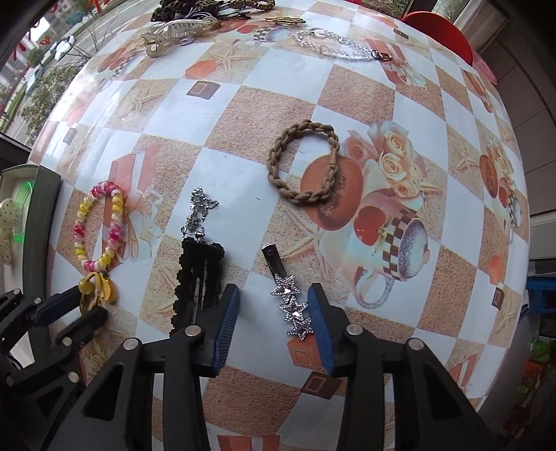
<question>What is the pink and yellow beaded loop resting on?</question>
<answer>The patterned table covering</answer>
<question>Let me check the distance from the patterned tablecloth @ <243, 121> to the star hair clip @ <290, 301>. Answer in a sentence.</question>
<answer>It's about 0.129 metres.</answer>
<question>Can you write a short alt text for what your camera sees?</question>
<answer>Black gripper fingers reach over a checked, patterned tabletop with bracelets and hair accessories laid out on it.</answer>
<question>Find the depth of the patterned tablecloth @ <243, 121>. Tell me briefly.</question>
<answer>Looks like 0.140 metres.</answer>
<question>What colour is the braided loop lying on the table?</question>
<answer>The braided loop is brown.</answer>
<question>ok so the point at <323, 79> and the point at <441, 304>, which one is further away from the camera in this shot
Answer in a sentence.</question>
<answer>The point at <323, 79> is further away.</answer>
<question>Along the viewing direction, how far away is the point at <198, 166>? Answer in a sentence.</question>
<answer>The camera is 0.136 metres from the point at <198, 166>.</answer>
